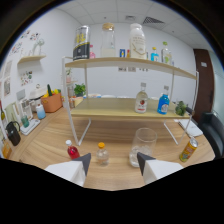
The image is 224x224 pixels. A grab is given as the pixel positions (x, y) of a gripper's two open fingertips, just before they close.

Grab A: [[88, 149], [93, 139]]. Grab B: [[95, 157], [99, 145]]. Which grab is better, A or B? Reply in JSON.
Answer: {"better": "B", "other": "misses"}

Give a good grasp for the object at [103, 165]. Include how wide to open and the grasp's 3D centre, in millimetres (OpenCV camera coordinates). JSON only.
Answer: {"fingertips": [[91, 150], [113, 152]], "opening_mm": 67, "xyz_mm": [-30, 119, 246]}

